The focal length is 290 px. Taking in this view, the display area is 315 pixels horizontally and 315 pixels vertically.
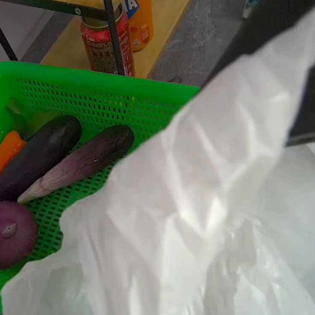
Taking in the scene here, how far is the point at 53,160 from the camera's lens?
0.368 meters

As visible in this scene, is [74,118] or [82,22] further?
[74,118]

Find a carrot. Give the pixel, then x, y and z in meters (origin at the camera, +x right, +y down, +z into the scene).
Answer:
(0, 160), at (-0.219, 0.004, 0.367)

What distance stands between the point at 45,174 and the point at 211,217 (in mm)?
346

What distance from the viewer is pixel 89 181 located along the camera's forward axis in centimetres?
38.5

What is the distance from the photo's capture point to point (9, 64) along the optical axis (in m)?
0.369

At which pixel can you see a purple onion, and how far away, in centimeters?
(5,233), 29.8 centimeters

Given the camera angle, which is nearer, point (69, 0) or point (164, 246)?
point (164, 246)

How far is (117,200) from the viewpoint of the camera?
62 mm

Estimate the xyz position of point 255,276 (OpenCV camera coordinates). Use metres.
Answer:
(0.037, 0.043, 0.120)

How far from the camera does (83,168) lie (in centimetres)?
36.3

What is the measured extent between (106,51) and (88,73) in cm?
4.0

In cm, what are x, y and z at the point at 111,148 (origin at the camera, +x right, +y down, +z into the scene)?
(-6.1, -1.2, 36.5)

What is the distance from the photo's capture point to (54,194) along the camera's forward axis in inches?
14.83

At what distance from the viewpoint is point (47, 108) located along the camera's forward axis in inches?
15.88

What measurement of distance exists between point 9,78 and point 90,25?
0.444 feet

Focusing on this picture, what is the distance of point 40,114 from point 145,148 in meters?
0.382

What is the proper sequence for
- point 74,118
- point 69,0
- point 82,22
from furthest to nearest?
point 74,118 > point 82,22 > point 69,0

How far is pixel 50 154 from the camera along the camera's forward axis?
0.364 m
